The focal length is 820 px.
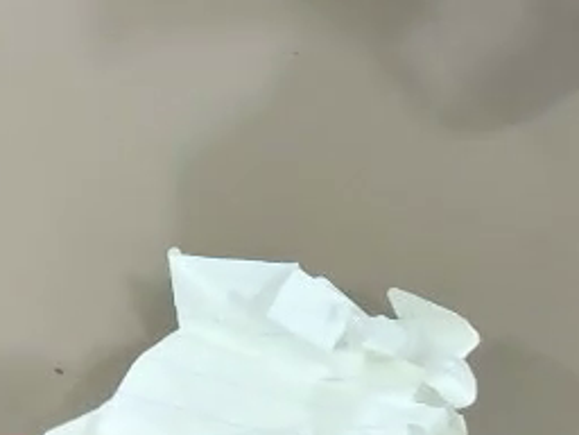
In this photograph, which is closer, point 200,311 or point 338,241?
point 200,311

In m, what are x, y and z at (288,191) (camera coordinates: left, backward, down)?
(0.000, -0.148, -0.005)

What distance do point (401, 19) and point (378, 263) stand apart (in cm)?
4.4

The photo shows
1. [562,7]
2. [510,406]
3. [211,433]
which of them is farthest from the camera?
[510,406]

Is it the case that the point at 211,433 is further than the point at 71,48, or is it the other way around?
the point at 71,48

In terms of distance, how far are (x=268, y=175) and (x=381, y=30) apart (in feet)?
0.11

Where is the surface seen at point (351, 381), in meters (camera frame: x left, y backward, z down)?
(-0.009, -0.114, 0.023)

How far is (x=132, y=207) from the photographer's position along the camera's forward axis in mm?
149

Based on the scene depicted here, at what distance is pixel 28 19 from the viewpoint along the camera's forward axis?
141 millimetres

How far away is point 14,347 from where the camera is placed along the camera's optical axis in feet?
0.52

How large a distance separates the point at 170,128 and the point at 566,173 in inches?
2.83

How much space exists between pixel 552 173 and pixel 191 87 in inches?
2.62

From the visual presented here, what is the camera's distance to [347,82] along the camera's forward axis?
14.2 cm

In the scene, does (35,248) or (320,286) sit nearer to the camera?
(320,286)

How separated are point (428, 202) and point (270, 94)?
34 millimetres

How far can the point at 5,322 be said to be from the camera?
157 mm

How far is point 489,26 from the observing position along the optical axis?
0.14 metres

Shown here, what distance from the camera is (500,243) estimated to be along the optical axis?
149mm

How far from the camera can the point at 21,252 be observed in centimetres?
15.3

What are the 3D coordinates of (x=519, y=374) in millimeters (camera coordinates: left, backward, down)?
(-45, -156, 30)

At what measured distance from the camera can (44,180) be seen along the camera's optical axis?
149mm

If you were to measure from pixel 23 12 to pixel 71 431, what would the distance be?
2.90 inches

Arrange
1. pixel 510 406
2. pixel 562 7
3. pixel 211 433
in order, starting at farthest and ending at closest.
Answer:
pixel 510 406 → pixel 562 7 → pixel 211 433
